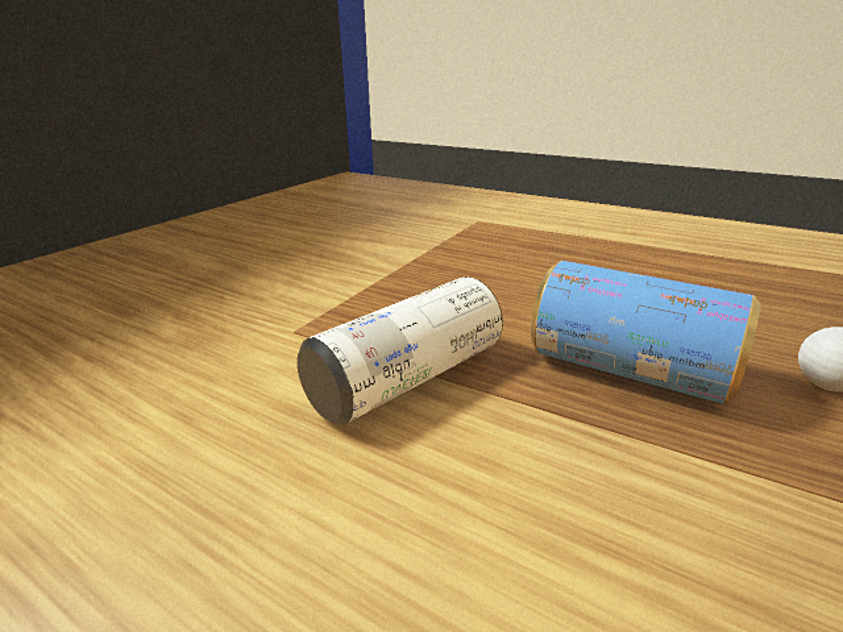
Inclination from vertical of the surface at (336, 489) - 90°
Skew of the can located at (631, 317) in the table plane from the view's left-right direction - 32°
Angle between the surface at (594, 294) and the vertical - 51°
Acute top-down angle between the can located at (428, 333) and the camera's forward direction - 48°
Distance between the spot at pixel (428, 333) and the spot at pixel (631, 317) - 12.0 cm
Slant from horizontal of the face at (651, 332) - 66°
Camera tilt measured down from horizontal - 27°
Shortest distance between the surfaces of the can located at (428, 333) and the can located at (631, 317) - 2.0 cm
